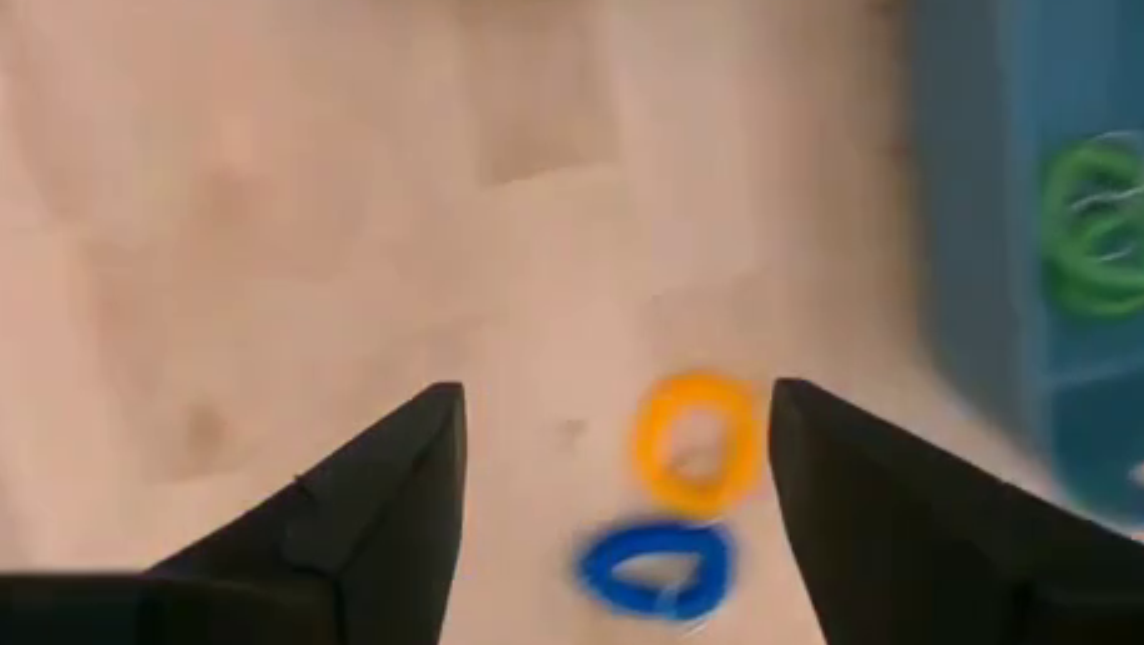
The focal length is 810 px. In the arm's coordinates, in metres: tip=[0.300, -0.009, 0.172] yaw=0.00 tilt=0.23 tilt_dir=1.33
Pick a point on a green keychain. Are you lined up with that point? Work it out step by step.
Green keychain: pixel (1105, 221)
Spot straight below the gripper: (538, 261)
Gap right in the image: about 0.202 m
Gap up in the image: about 0.014 m
Image right, in the arm's axes = (cos(yaw), sin(yaw)) = (cos(0.00), sin(0.00)) = (1.000, 0.000)
Image up, in the arm's axes = (-sin(yaw), cos(yaw)) = (0.000, 1.000)
Move = gap right * image right + gap up * image up = 0.202 * (1.000, 0.000) + 0.014 * (0.000, 1.000) = (0.202, 0.014) m
Target = tip + move = (0.300, -0.009) + (0.202, 0.014) = (0.502, 0.005) m
Length of the move = sqrt(0.202^2 + 0.014^2) = 0.202 m
Lined up (within 0.02 m)? 0.202 >= 0.02, so no
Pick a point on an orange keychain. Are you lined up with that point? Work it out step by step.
Orange keychain: pixel (695, 436)
Spot straight below the gripper: (538, 261)
Gap right in the image: about 0.058 m
Gap up in the image: about -0.064 m
Image right, in the arm's axes = (cos(yaw), sin(yaw)) = (cos(0.00), sin(0.00)) = (1.000, 0.000)
Image up, in the arm's axes = (-sin(yaw), cos(yaw)) = (0.000, 1.000)
Move = gap right * image right + gap up * image up = 0.058 * (1.000, 0.000) + (-0.064) * (0.000, 1.000) = (0.058, -0.064) m
Target = tip + move = (0.300, -0.009) + (0.058, -0.064) = (0.358, -0.073) m
Length of the move = sqrt(0.058^2 + (-0.064)^2) = 0.086 m
Lined up (within 0.02 m)? 0.086 >= 0.02, so no
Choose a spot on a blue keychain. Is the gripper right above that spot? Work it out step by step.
Blue keychain: pixel (655, 568)
Spot straight below the gripper: (538, 261)
Gap right in the image: about 0.044 m
Gap up in the image: about -0.114 m
Image right, in the arm's axes = (cos(yaw), sin(yaw)) = (cos(0.00), sin(0.00)) = (1.000, 0.000)
Image up, in the arm's axes = (-sin(yaw), cos(yaw)) = (0.000, 1.000)
Move = gap right * image right + gap up * image up = 0.044 * (1.000, 0.000) + (-0.114) * (0.000, 1.000) = (0.044, -0.114) m
Target = tip + move = (0.300, -0.009) + (0.044, -0.114) = (0.344, -0.123) m
Length of the move = sqrt(0.044^2 + (-0.114)^2) = 0.122 m
Lined up (within 0.02 m)? 0.122 >= 0.02, so no
